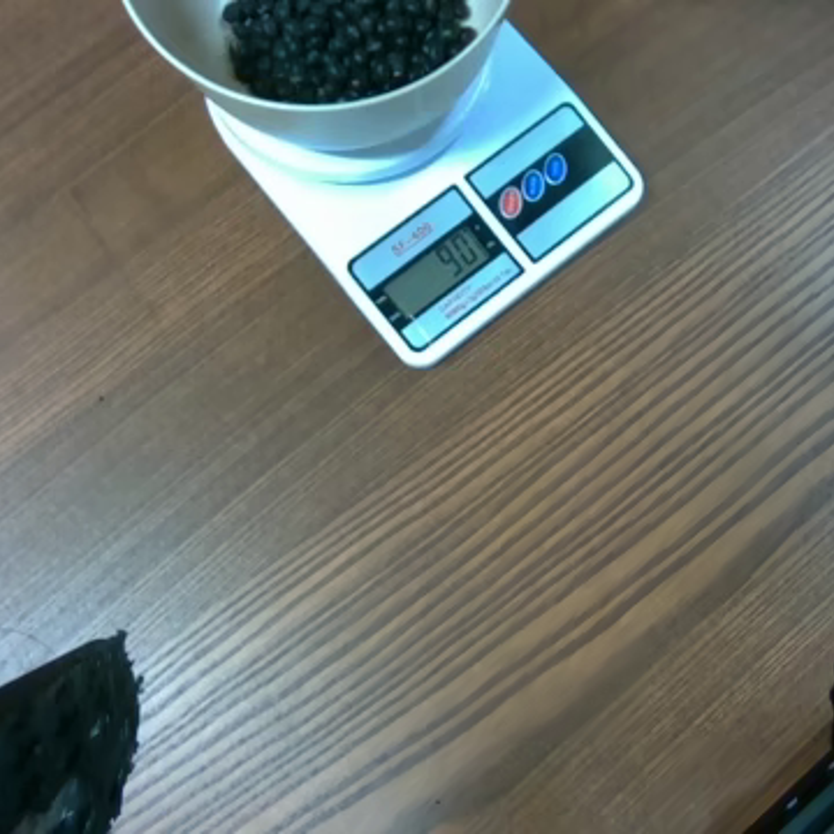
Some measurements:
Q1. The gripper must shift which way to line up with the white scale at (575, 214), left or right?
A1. Hmm, right.

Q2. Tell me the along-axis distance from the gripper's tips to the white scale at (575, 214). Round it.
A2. About 31 cm.

